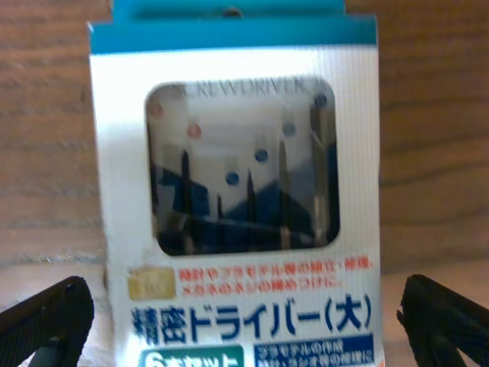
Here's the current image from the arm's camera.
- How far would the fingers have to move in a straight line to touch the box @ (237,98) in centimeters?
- I estimate 5.9 centimeters.
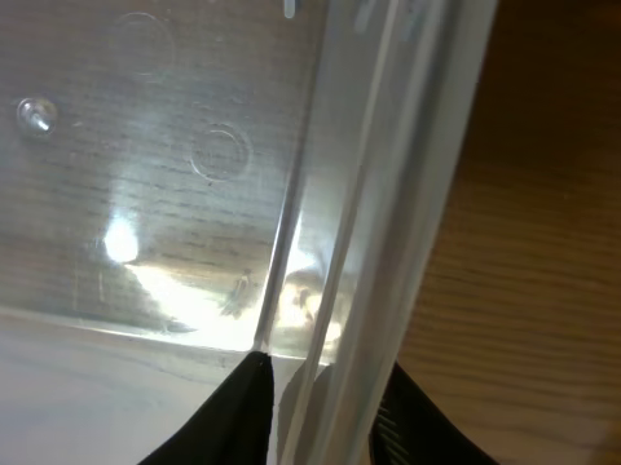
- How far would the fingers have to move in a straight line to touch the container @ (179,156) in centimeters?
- I estimate 9.1 centimeters.
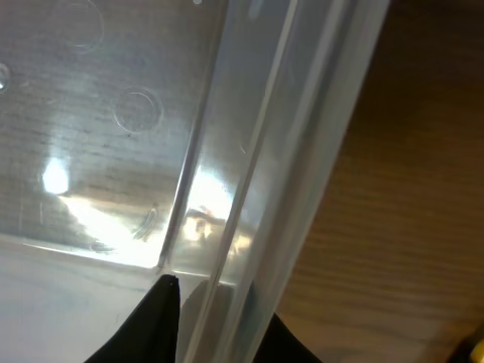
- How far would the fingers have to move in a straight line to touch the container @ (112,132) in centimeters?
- I estimate 8.6 centimeters.
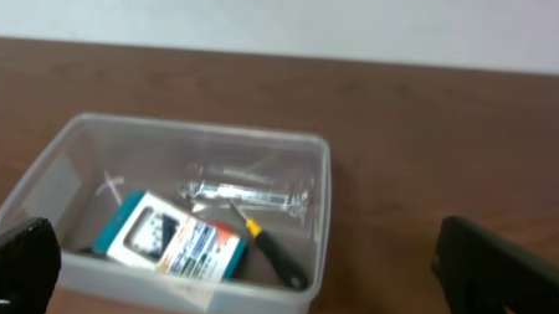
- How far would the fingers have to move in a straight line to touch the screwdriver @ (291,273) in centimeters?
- I estimate 34.8 centimeters.
